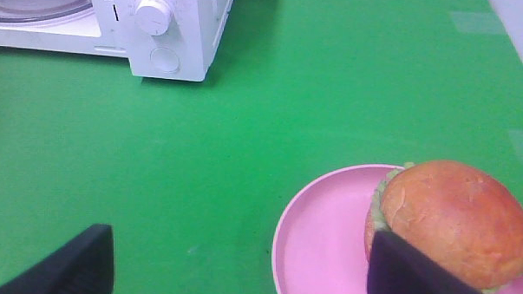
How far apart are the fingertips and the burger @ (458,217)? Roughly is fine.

about 9in

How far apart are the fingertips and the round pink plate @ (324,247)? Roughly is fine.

about 11in

